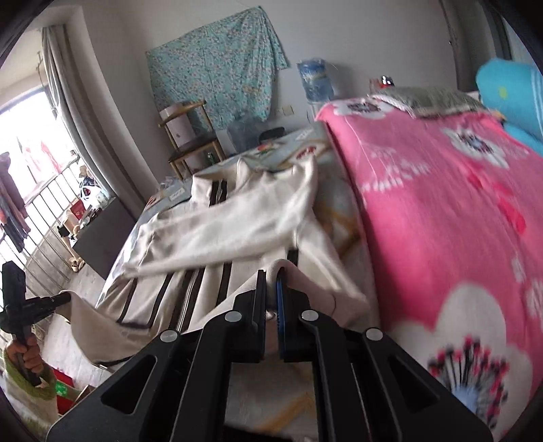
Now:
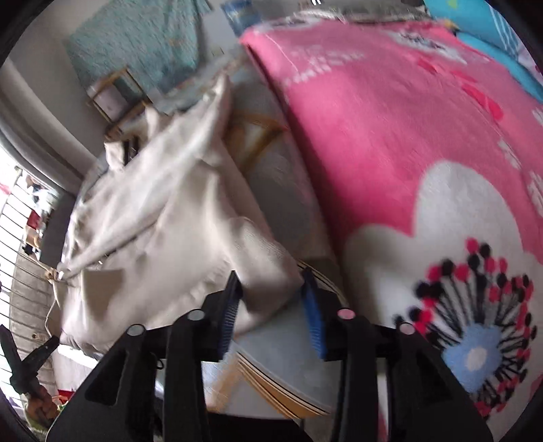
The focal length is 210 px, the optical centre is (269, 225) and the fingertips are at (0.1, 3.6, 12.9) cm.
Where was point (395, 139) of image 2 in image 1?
[438, 263]
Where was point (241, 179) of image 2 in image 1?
[339, 260]
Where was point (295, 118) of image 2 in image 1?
[370, 226]
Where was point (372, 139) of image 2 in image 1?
[423, 261]
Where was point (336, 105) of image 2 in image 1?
[404, 225]
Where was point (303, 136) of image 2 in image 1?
[374, 244]
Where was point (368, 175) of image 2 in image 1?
[415, 288]
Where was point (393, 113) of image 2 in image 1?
[441, 240]
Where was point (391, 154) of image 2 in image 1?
[432, 275]
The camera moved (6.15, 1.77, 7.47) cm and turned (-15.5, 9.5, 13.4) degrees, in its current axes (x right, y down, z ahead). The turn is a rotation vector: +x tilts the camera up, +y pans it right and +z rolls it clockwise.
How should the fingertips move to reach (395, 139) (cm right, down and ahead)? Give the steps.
In image 1: (438, 263)
Lens distortion: too large to triangulate
Estimated depth: about 13.7 cm
Right of the camera: about 10.2 cm
Down from the camera: about -6.9 cm
From the fingertips = (right, down, depth) - fingertips = (10.2, -6.9, 13.7) - (0.1, 3.6, 12.9) = (10.1, -10.5, 0.8) cm
If I closed now, would that point be between the fingertips? no
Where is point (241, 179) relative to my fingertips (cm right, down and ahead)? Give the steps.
In image 1: (339, 260)
Lens distortion: too large to triangulate
Estimated depth: about 17.4 cm
Right of the camera = (x - centre x) * depth / focal length = (241 - 269) * 17.4 / 210 = -2.3 cm
Down from the camera = (y - centre y) * depth / focal length = (179 - 225) * 17.4 / 210 = -3.8 cm
From the fingertips = (right, down, depth) - fingertips = (-2.3, -3.8, 17.4) - (0.1, 3.6, 12.9) = (-2.4, -7.4, 4.5) cm
If I closed now, would that point be between the fingertips? no
